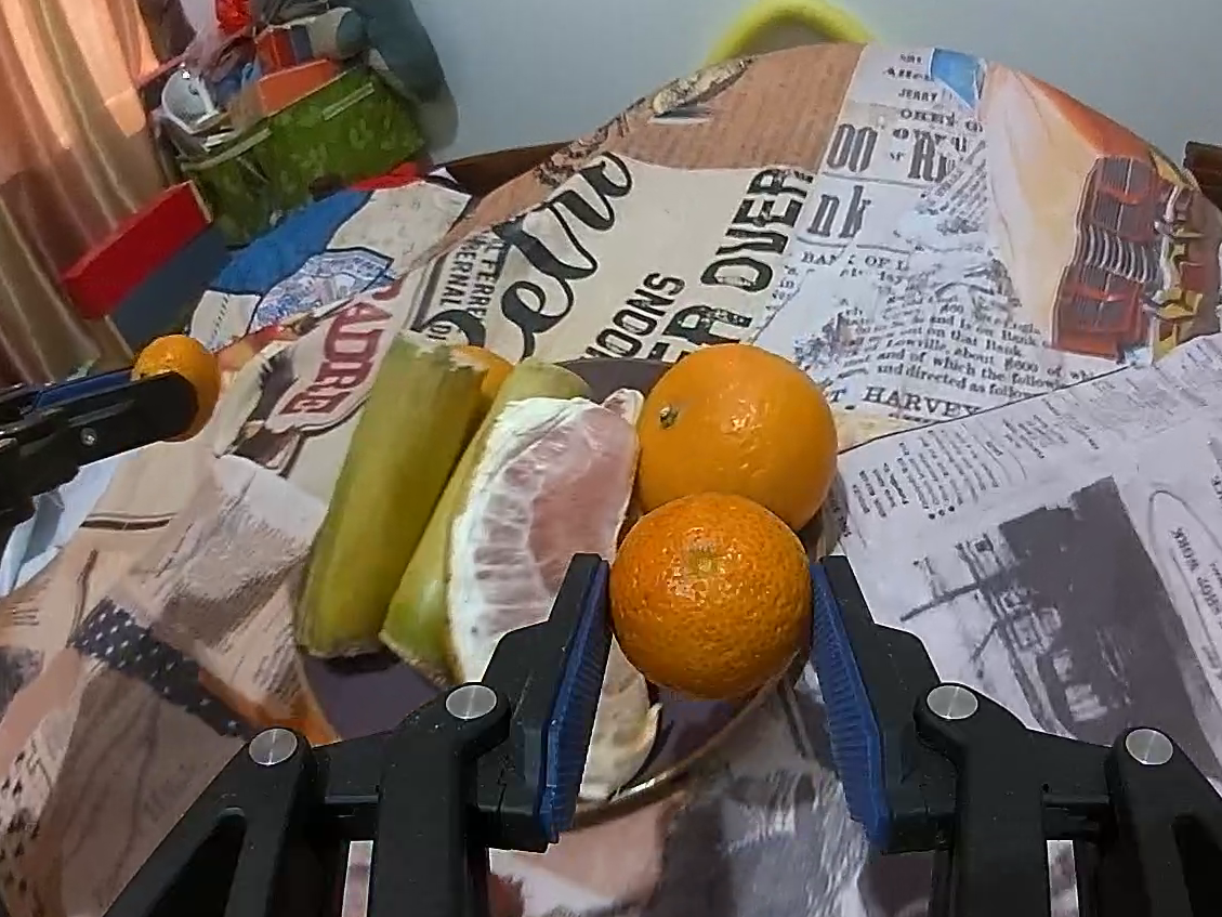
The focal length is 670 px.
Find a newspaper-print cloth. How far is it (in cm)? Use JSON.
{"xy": [954, 241], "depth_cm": 37.0}
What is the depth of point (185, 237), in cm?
84.8
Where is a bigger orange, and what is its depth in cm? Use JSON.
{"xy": [732, 417], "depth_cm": 18.9}
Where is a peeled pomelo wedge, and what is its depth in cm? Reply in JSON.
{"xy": [551, 485], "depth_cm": 18.4}
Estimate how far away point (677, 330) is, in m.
0.35
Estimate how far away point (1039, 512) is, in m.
0.21
